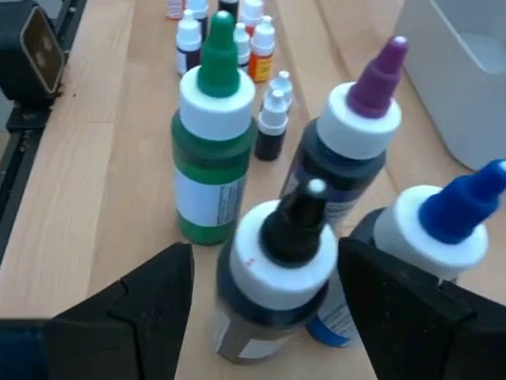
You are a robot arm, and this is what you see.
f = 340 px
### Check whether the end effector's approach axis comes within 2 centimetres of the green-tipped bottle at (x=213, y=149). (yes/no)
No.

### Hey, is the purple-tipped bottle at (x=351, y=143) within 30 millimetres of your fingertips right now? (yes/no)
No.

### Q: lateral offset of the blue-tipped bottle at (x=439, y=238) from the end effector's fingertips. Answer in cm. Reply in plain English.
The left/right gap between the gripper fingers and the blue-tipped bottle at (x=439, y=238) measures 4 centimetres to the right.

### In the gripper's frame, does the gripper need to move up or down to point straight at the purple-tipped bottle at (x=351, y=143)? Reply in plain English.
To aim directly at the purple-tipped bottle at (x=351, y=143), the end effector must shift, in its own frame, up.

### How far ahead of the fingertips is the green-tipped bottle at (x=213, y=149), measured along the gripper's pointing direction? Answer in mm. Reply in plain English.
The axial distance from the jaws to the green-tipped bottle at (x=213, y=149) is 28 millimetres.

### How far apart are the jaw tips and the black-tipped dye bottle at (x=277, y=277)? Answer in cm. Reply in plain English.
The distance separating the black-tipped dye bottle at (x=277, y=277) from the fingertips is 2 centimetres.

